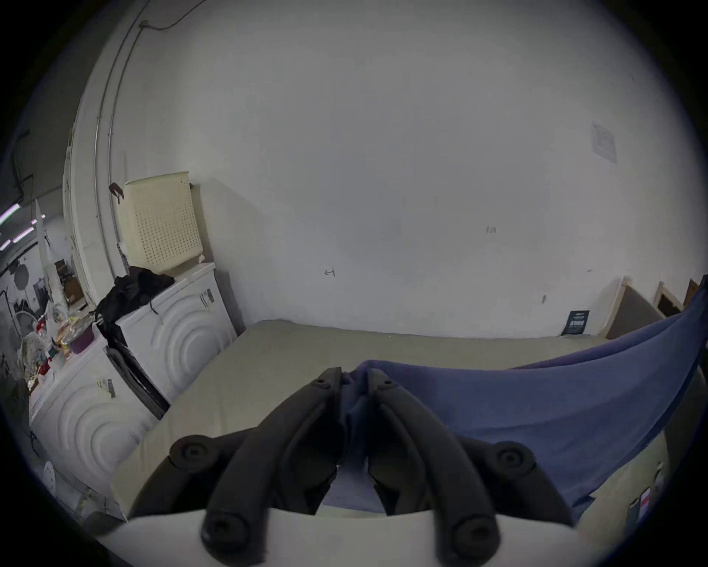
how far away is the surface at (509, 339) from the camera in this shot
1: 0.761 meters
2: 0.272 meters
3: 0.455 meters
1
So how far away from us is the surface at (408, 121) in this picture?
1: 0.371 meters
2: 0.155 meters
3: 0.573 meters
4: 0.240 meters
3
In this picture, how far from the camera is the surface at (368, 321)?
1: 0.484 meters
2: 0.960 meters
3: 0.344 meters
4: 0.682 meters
2
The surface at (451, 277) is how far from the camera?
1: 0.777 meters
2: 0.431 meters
1
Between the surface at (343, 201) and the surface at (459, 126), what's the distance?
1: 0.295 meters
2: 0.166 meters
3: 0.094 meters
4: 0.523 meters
4
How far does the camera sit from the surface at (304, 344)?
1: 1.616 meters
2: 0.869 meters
2
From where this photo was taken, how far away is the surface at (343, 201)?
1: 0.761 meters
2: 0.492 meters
1
